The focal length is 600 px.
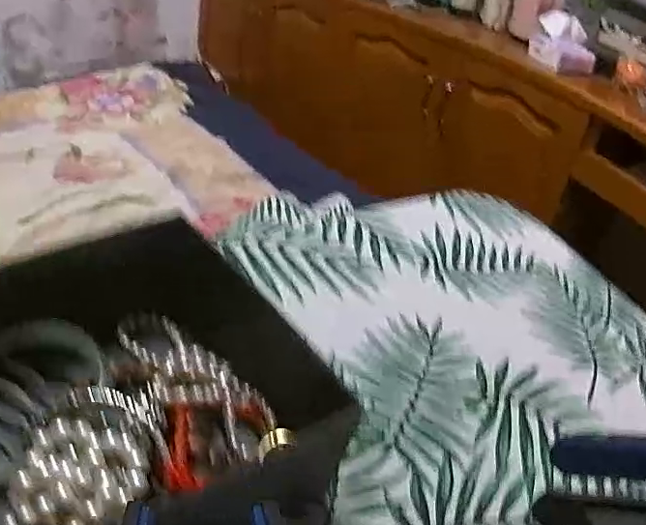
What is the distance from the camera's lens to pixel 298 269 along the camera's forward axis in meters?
0.34

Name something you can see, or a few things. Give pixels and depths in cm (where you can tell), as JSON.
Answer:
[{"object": "black box", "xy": [302, 392], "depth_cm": 21.4}, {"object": "green bangle", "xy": [21, 363]}, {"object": "pearl necklace", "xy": [70, 479]}, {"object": "palm-leaf cloth", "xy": [447, 314], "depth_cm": 33.6}]

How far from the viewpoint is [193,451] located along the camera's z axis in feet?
0.65

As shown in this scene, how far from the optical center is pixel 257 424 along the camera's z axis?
0.23 metres

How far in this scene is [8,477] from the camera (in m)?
0.18

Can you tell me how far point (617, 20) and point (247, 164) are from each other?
47.25 inches

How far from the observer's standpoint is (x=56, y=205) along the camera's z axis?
86.9 cm

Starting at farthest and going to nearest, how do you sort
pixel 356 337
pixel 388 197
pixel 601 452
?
1. pixel 388 197
2. pixel 356 337
3. pixel 601 452

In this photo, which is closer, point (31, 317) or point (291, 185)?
point (31, 317)

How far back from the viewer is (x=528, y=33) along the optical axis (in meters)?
1.42

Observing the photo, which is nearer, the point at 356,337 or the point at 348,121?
the point at 356,337

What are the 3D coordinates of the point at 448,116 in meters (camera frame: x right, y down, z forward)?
(0.316, -0.365, 1.430)

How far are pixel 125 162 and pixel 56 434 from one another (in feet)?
2.96

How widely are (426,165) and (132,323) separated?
134.1 centimetres

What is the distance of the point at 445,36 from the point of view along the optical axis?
1.38 metres

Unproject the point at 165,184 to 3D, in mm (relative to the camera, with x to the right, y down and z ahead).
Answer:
(-257, -135, 970)

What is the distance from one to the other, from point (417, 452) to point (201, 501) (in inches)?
4.86

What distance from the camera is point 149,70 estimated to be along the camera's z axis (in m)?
1.36
